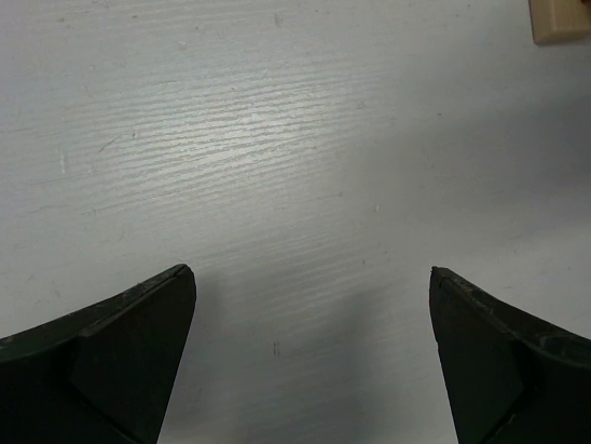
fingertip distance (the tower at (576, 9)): 19.5 centimeters
